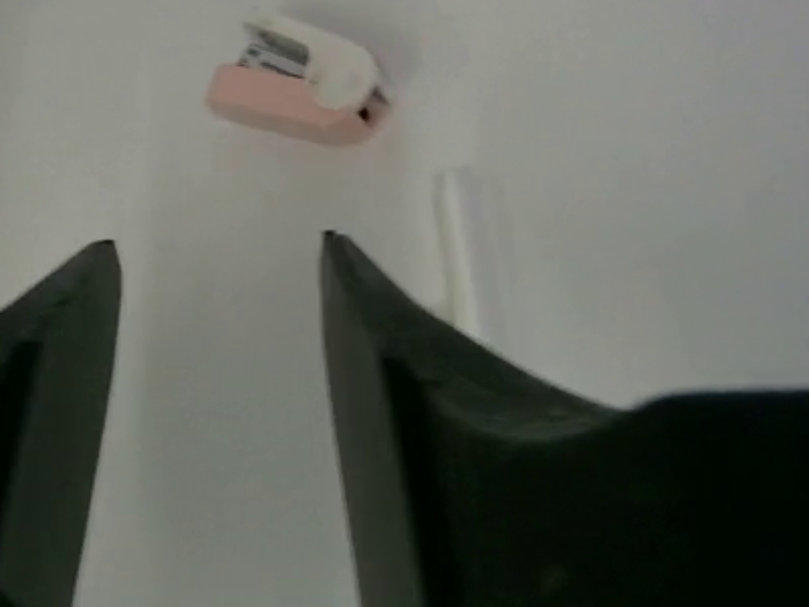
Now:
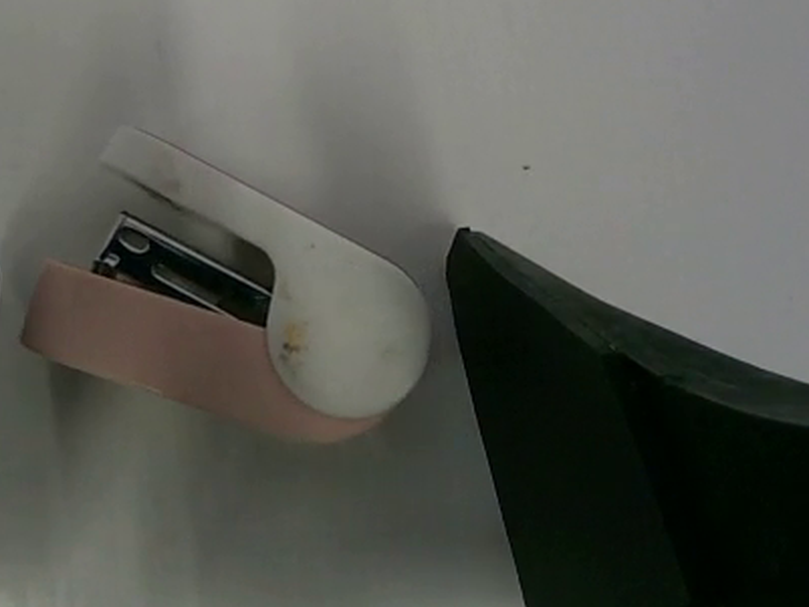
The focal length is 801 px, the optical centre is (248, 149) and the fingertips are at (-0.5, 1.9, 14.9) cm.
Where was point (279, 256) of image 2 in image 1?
[311, 45]
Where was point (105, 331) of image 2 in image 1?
[240, 88]
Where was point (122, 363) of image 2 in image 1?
[246, 100]
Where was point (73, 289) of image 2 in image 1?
[228, 72]
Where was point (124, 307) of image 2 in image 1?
[248, 77]
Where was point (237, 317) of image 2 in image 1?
[294, 77]
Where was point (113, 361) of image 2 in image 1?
[243, 100]
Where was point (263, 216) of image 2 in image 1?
[306, 32]
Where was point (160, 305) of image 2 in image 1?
[264, 74]
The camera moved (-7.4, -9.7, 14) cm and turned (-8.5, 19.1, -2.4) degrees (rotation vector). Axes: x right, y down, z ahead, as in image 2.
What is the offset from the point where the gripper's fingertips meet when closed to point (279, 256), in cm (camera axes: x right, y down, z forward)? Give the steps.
Same point in image 1: (311, 45)
Lens distortion: small
With the camera's turn undone = (311, 45) rotated by (8.5, -19.1, 2.4) degrees = (44, -88)
Shift in y = -88 - 256 = -344 px
Pixels from centre = -88 - 149 = -237 px
Depth = (focal length * move down - pixels from centre * move ahead) / shift = (801 * (-9.7) - (-237) * 14) / (-344) = (-7769.7 - (-3318)) / (-344) = -4451.7 / (-344) = 12.9 cm
Right of the camera = (x - centre x) * depth / focal length = (279 - 248) * 12.9 / 801 = 0.5 cm
Down from the camera = (y - centre y) * depth / focal length = (256 - 149) * 12.9 / 801 = 1.7 cm
From the fingertips = (right, down, depth) - fingertips = (0.5, 1.7, 12.9) - (-0.5, 1.9, 14.9) = (1.0, -0.2, -2.0) cm
Is that point where the fingertips would close? maybe
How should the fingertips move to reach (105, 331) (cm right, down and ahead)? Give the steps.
Same point in image 1: (240, 88)
Lens distortion: small
With the camera's turn undone = (240, 88) rotated by (8.5, -19.1, 2.4) degrees = (-37, -49)
Shift in y = -49 - 331 = -380 px
Pixels from centre = -49 - 149 = -198 px
Depth = (focal length * move down - pixels from centre * move ahead) / shift = (801 * (-9.7) - (-198) * 14) / (-380) = (-7769.7 - (-2772)) / (-380) = -4997.7 / (-380) = 13.2 cm
Right of the camera = (x - centre x) * depth / focal length = (105 - 248) * 13.2 / 801 = -2.4 cm
Down from the camera = (y - centre y) * depth / focal length = (331 - 149) * 13.2 / 801 = 3.0 cm
From the fingertips = (right, down, depth) - fingertips = (-2.4, 3.0, 13.2) - (-0.5, 1.9, 14.9) = (-1.9, 1.1, -1.7) cm
Is that point where the fingertips would close? yes
